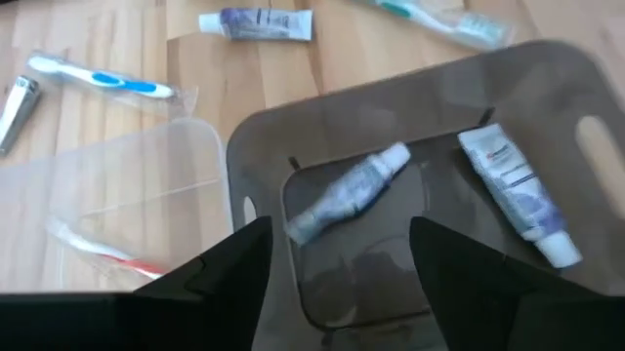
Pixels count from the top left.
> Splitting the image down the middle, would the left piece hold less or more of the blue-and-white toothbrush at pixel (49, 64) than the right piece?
More.
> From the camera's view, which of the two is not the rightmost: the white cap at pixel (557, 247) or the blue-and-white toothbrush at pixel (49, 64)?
The blue-and-white toothbrush.
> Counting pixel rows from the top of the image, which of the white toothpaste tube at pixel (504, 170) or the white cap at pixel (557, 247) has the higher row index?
The white cap.
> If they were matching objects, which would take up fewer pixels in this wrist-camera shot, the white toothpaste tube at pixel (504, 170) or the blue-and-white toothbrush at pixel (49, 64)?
The blue-and-white toothbrush.
